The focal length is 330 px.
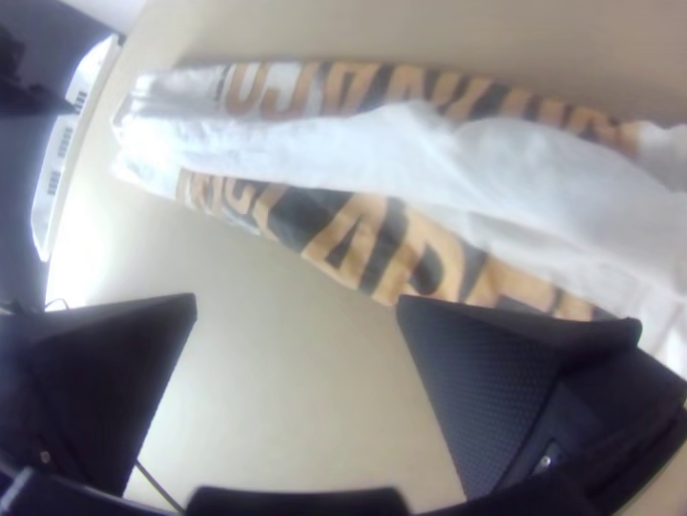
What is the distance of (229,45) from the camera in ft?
1.055

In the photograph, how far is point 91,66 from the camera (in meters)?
0.643

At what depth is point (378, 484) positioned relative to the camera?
214 millimetres

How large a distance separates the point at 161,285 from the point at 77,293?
0.280 meters

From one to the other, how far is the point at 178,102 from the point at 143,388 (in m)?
0.368

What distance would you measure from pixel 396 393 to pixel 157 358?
181 mm

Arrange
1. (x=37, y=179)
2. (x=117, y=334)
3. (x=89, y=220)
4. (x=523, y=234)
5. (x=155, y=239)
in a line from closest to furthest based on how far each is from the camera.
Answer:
1. (x=117, y=334)
2. (x=523, y=234)
3. (x=155, y=239)
4. (x=89, y=220)
5. (x=37, y=179)

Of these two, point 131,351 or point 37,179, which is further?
point 37,179

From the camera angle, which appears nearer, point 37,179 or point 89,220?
point 89,220

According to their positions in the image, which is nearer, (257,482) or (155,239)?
(257,482)

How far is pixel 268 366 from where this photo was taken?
260 mm

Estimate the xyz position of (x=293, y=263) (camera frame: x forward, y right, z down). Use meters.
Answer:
(0.258, -0.039, 0.004)

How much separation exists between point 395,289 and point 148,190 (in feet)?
1.065

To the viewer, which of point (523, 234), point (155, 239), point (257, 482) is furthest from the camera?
point (155, 239)

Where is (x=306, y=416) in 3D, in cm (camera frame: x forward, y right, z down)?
(24.3, -2.6, 12.9)

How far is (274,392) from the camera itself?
25.6 cm

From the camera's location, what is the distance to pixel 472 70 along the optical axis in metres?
0.209

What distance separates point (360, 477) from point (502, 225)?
0.211 meters

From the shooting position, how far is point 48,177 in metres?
0.696

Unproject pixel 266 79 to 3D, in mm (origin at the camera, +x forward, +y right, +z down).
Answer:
(289, -74, -179)

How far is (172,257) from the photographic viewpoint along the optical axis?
1.042ft

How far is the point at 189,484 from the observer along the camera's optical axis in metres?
0.292

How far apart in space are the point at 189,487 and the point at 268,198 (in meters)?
0.353
